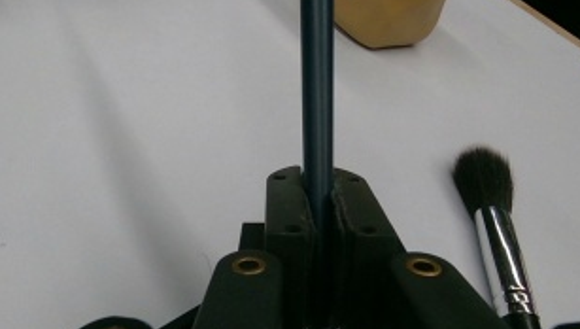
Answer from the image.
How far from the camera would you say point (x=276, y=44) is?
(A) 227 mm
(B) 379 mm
(A)
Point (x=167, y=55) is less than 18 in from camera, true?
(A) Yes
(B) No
(A)
